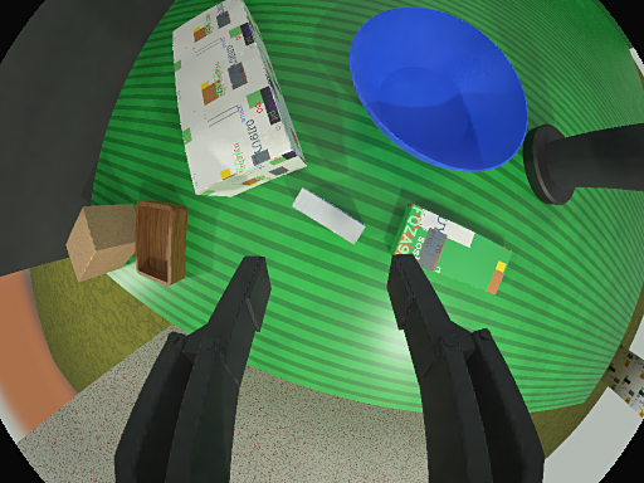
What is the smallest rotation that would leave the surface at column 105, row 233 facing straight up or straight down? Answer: about 90°
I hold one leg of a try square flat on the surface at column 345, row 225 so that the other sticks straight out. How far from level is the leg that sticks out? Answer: about 90°
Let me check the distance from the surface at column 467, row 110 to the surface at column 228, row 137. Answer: about 20.5 centimeters
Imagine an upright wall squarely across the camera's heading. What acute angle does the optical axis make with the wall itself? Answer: about 10°
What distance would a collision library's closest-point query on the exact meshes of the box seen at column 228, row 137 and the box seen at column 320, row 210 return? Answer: about 1.9 centimeters
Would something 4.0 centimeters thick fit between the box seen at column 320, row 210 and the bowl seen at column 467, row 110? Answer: yes
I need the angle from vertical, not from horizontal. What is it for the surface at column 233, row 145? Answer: about 90°
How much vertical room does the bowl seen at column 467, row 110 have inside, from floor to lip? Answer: about 5.8 centimeters
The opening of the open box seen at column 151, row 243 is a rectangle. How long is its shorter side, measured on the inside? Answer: about 5.1 centimeters
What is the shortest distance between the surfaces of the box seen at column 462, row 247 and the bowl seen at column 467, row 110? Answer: about 3.7 centimeters
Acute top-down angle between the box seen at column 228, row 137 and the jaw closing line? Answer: about 73°
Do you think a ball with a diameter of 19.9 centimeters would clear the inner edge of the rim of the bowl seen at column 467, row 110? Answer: no
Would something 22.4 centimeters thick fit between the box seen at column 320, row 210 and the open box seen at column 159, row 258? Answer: no
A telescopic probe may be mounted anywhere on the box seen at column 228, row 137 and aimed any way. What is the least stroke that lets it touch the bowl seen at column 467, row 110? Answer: about 5.0 centimeters
